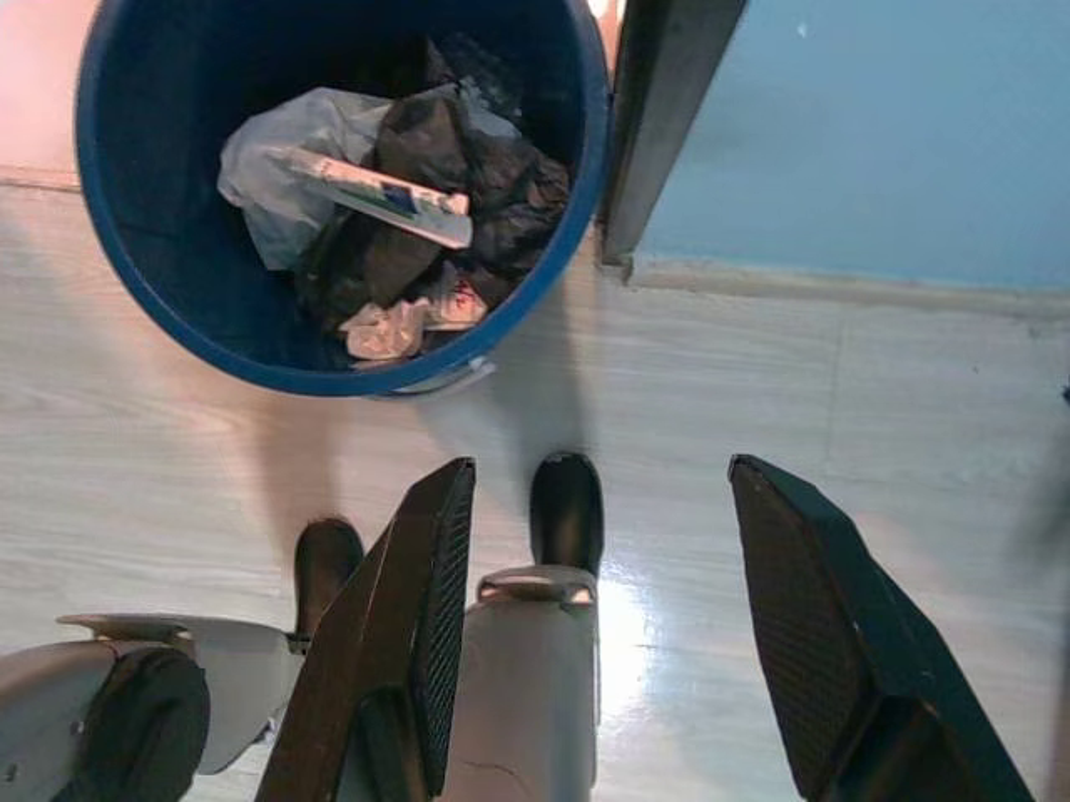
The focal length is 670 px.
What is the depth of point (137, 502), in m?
0.66
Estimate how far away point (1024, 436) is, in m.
0.62
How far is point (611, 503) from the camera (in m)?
0.65
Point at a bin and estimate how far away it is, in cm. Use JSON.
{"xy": [176, 71], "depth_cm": 41.2}
